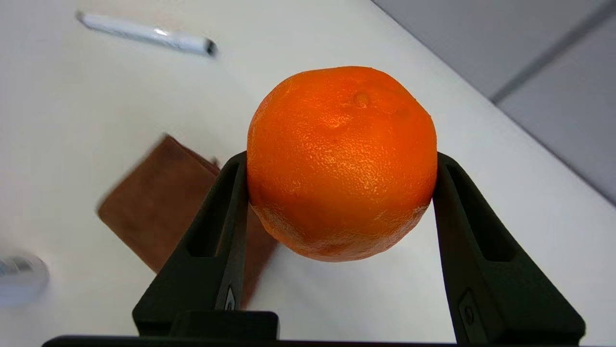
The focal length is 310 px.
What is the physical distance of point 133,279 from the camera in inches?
11.30

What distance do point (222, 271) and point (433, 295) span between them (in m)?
0.257

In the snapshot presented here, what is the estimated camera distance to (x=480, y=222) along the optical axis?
9.6 cm

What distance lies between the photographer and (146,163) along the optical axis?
0.280 m

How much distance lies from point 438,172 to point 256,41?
0.296m

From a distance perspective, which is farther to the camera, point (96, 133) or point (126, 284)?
point (96, 133)

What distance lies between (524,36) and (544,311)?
26.2cm

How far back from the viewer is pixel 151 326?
6.9 centimetres

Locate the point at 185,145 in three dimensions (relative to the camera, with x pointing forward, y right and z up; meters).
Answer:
(0.317, -0.127, 0.030)

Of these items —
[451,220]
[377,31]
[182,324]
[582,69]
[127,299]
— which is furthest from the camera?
[377,31]

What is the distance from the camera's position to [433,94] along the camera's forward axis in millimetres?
328

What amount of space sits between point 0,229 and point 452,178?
1.323ft

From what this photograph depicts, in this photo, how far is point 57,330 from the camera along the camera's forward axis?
0.912ft

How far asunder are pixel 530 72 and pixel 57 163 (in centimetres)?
46.0

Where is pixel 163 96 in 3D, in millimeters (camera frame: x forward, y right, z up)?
(332, -156, 85)

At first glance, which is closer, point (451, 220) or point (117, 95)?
point (451, 220)

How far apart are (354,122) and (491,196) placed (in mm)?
264

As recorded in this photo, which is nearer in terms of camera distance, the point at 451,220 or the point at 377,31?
the point at 451,220

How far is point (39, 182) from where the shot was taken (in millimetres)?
312

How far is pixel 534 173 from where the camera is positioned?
30.7 cm

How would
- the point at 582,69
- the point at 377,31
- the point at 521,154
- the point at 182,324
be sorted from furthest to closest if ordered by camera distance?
the point at 377,31 > the point at 521,154 > the point at 582,69 > the point at 182,324

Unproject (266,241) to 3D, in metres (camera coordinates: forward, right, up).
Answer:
(0.251, -0.034, -0.054)

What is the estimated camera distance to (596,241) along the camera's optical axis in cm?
29.0
